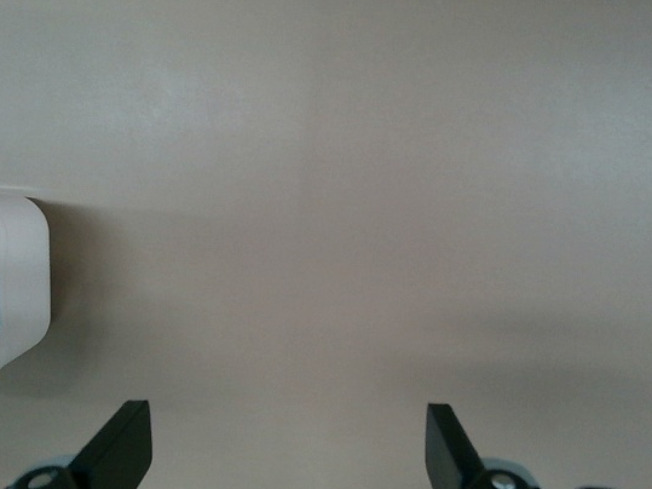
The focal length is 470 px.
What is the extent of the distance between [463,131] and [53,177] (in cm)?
49.7

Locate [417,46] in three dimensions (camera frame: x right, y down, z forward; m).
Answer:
(0.105, -0.225, 0.531)

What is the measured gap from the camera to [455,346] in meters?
0.57

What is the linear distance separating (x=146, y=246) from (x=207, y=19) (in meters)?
0.28

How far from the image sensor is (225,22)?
0.54 m

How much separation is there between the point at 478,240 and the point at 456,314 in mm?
93

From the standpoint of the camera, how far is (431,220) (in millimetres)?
556

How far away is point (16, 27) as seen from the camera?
21.60 inches

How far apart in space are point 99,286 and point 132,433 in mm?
503

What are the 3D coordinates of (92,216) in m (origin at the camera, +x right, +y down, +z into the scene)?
(-0.288, -0.035, 0.575)

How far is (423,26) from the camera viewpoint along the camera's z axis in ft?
1.73

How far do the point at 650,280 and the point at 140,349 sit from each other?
0.63 meters

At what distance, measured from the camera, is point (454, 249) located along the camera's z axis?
1.836 ft

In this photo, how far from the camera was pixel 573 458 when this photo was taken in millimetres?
587

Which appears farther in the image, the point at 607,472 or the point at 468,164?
the point at 607,472

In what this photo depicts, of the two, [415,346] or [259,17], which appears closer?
[259,17]

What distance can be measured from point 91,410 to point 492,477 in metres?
0.64

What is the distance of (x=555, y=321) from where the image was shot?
0.56 m

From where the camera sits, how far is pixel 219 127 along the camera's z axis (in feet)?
1.81

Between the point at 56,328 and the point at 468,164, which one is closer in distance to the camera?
the point at 468,164

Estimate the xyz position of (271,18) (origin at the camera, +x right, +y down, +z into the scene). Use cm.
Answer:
(-6.2, -25.9, 53.4)
